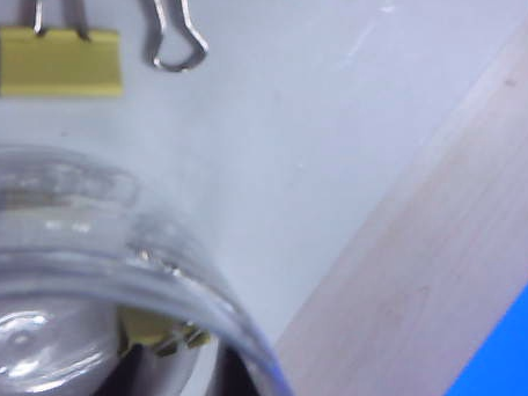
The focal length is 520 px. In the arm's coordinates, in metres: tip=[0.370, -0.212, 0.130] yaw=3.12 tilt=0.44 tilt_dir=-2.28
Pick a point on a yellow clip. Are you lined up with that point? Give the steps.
Yellow clip: at (51, 64)
Where the gripper would land: (156, 270)
Gap right in the picture ≈ -0.023 m
Gap up in the picture ≈ 0.051 m
Picture right, in the arm's axes = (cos(yaw), sin(yaw)) = (cos(3.12), sin(3.12)) = (-1.000, 0.022)
Picture up, in the arm's axes = (-sin(yaw), cos(yaw)) = (-0.022, -1.000)
Move = gap right × picture right + gap up × picture up = -0.023 × (-1.000, 0.022) + 0.051 × (-0.022, -1.000) = (0.022, -0.052) m
Goal = tip + move = (0.370, -0.212) + (0.022, -0.052) = (0.392, -0.264) m
Length of the move = √(0.022² + (-0.052)²) = 0.056 m
Lined up (within 0.02 m)? 0.056 ≥ 0.02, so no
